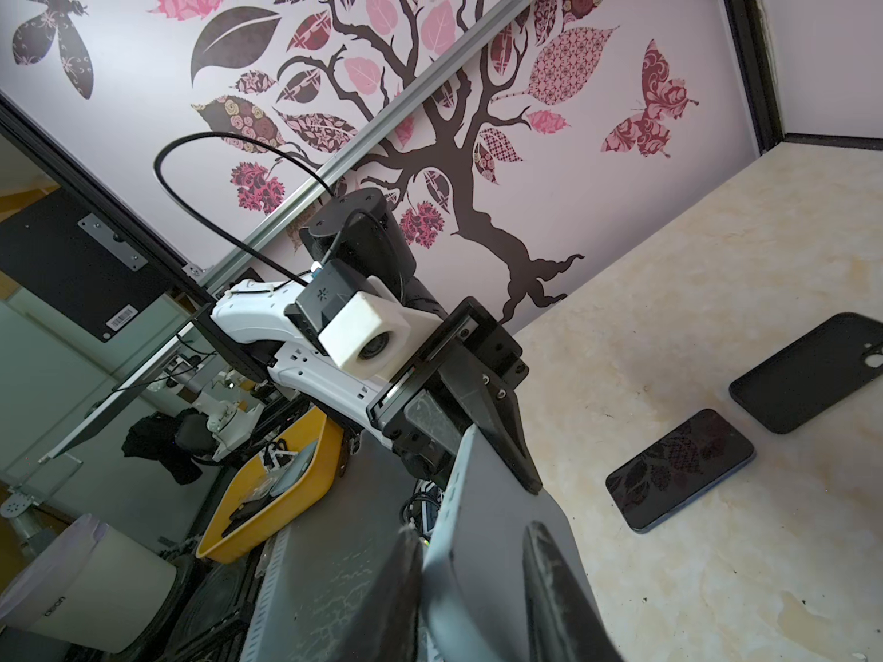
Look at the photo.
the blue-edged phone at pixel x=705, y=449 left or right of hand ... right
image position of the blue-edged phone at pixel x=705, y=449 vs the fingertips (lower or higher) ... higher
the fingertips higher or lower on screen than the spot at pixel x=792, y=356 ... lower
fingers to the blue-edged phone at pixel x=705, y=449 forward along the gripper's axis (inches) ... 9.7
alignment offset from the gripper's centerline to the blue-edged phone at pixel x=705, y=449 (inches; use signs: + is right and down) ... (10.1, 8.2)
